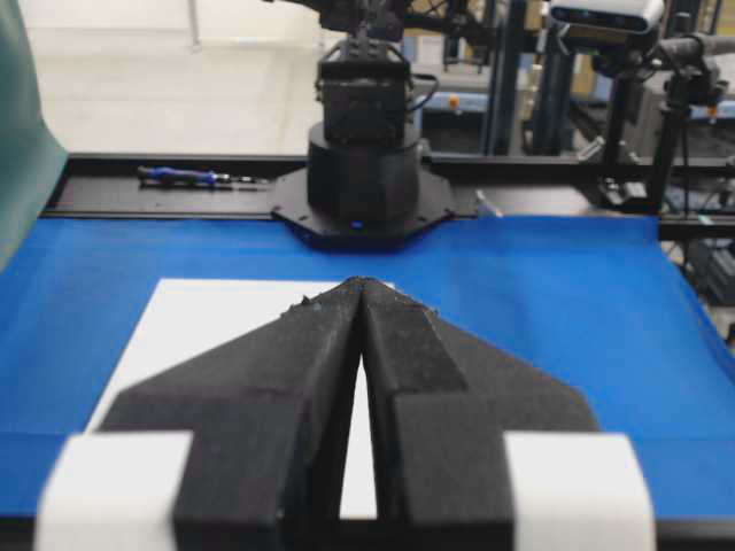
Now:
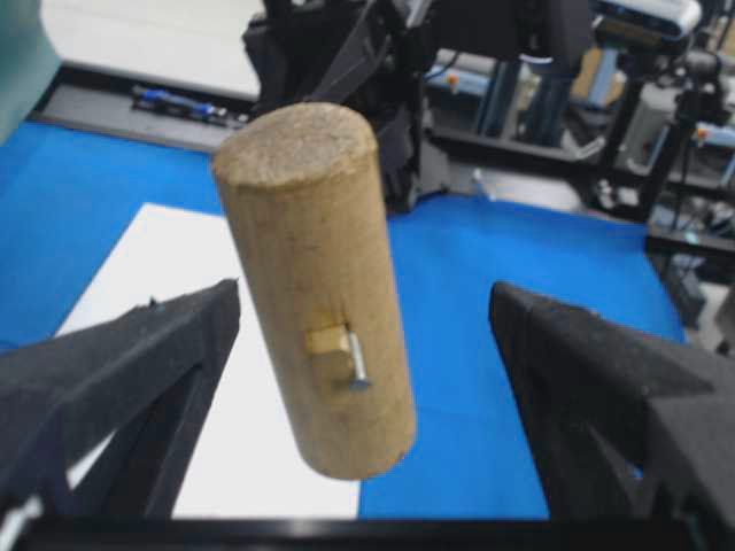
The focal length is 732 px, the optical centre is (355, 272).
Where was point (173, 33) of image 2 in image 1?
[178, 105]
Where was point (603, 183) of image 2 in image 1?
[609, 180]
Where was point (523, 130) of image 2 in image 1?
[530, 138]
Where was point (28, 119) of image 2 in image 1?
[41, 217]
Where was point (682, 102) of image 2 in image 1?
[671, 89]
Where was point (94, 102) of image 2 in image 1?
[103, 189]
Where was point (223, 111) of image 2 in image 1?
[226, 176]
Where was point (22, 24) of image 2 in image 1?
[23, 128]
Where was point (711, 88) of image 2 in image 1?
[697, 71]
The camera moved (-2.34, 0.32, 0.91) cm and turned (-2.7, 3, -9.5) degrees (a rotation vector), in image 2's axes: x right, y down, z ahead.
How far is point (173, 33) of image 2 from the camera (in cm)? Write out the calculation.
In image 1: (178, 105)
Lens distortion: small
With the camera's turn undone = (178, 105) rotated by (2.7, -3, 9.5) degrees = (168, 35)
Parallax in x = 168 - 173 = -5 px, too small to triangulate
Estimated depth ≈ 291.6 cm
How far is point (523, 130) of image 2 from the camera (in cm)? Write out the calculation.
In image 1: (530, 138)
Lens distortion: small
With the camera's turn undone = (530, 138) rotated by (2.7, -3, 9.5) degrees = (514, 132)
Parallax in x = 514 - 523 = -9 px, too small to triangulate
Estimated depth ≈ 201.4 cm
